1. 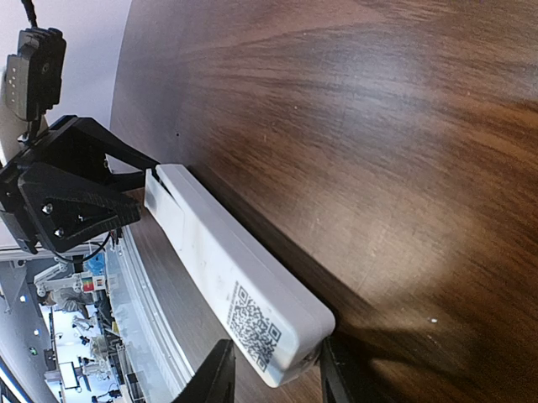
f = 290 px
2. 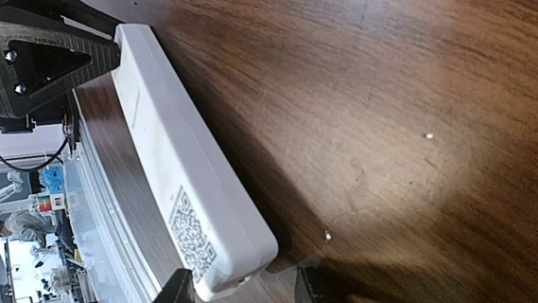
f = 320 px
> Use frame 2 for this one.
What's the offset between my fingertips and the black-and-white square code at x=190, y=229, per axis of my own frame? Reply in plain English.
Relative to the jaws and in their own frame, the black-and-white square code at x=190, y=229 is 1.8 cm left, 0.9 cm up and 1.6 cm forward.
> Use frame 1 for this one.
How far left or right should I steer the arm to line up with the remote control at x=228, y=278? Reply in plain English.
The left-right offset of the remote control at x=228, y=278 with respect to the end effector is 1.9 cm left.
